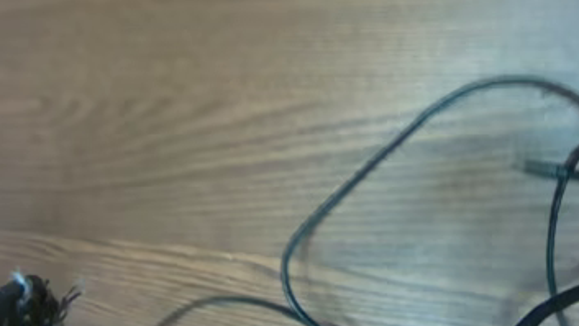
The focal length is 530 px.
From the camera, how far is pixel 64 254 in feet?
1.605

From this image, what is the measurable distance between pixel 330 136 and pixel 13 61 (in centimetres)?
32.0

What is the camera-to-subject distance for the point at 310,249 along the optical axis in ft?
1.324

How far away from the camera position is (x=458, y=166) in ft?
1.185

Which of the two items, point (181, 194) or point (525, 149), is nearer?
point (525, 149)

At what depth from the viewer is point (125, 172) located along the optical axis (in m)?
0.464

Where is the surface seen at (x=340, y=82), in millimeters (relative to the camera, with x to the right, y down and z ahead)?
(39, -60, 392)

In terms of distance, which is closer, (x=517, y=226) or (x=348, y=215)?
(x=517, y=226)

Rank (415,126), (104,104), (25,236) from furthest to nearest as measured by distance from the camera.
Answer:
(25,236) → (104,104) → (415,126)

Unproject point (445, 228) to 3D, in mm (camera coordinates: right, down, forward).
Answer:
(108, 45, 366)

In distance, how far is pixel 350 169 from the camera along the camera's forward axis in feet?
1.281

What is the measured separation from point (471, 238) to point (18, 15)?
44.9 cm

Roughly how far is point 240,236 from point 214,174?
0.053m

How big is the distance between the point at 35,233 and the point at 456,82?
0.389m

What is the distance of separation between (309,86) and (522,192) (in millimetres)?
169

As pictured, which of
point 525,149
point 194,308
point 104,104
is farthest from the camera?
point 104,104

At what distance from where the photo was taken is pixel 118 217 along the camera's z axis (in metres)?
0.468

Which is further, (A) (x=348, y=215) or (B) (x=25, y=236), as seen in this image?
(B) (x=25, y=236)

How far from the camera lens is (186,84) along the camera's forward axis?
441 mm

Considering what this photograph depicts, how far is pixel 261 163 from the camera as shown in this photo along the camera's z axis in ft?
1.368

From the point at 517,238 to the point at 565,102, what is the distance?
0.095m

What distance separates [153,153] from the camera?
45.4cm

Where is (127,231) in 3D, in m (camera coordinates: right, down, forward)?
(-0.134, 0.056, 0.464)
